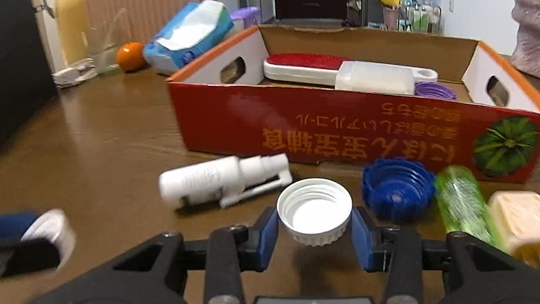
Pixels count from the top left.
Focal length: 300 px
- To move the cream plug @ column 523, row 220 off the picture by the shortest route, should it be slid left or right?
- right
- Suppose a robot labels objects in order along a horizontal pass, and the green bottle @ column 462, row 203 gets a later label than the white spray bottle @ column 220, row 179. Did it start at the left or right?
- left
- Which edge of the image, right or left, should be trimmed inward to remove the green bottle @ column 462, row 203 while keeping the white spray bottle @ column 220, row 179?
- right
- If the picture were reflected across its vertical centre line, is the purple lid @ column 434, row 89 then to the left or right of the red-and-white brush @ column 306, row 65?
- left
- Which side edge of the image, right or left, would the red cardboard box @ column 355, row 134 reach if pushed sideways along the longest route out?
- left
- To slide the blue cap @ column 399, row 189 away from the centre of the photo, which side of it should you push on, left or right?
- left
